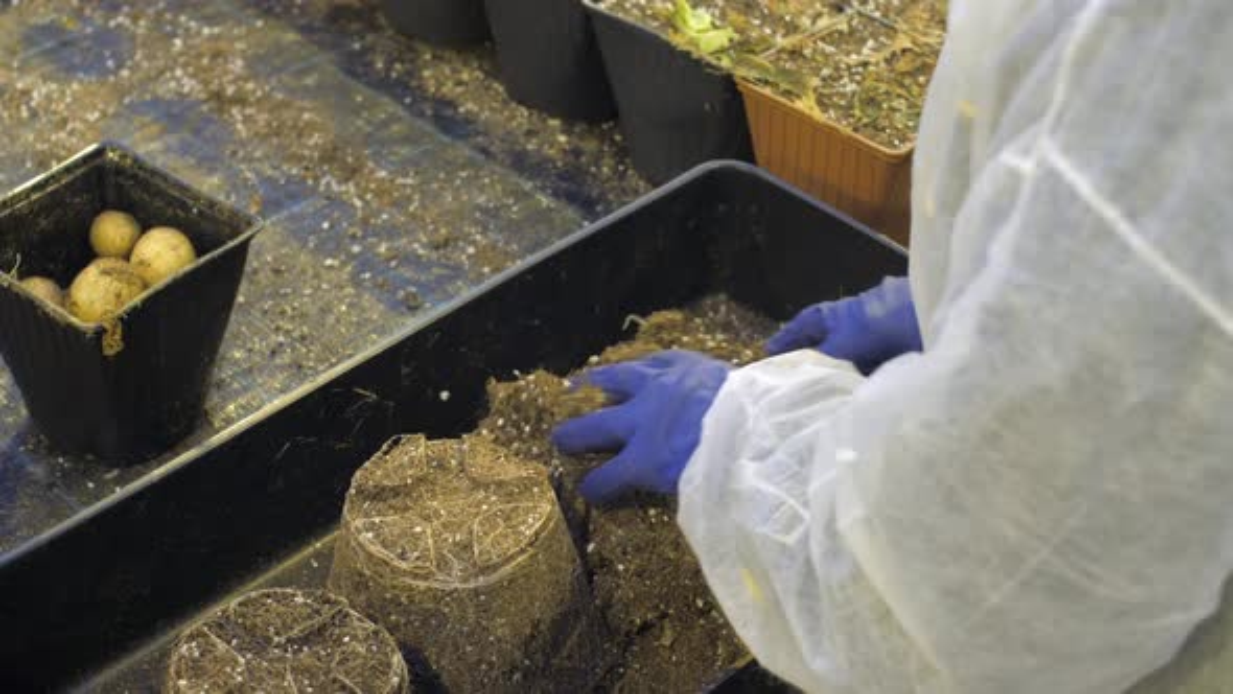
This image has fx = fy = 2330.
Along the viewing direction, how far away is the pile of potato at (118, 266) in meters?
about 1.77 meters
Along the viewing direction, how far away is the blue latex glove at (644, 423) in meters?
about 1.47 meters
Along the viewing direction, how far away is the potato at (103, 289) in meters?
about 1.75 meters
Along the viewing direction, how far away is pixel (715, 523) in meters?
about 1.31 meters
Along the viewing direction, how far away is pixel (903, 70) in meters?
about 1.94 meters
Along the viewing direction, how far away is pixel (845, 78) in meters?
about 1.94 meters
Guess how far pixel (788, 586) is from the lens. In meters, please.
about 1.26 meters
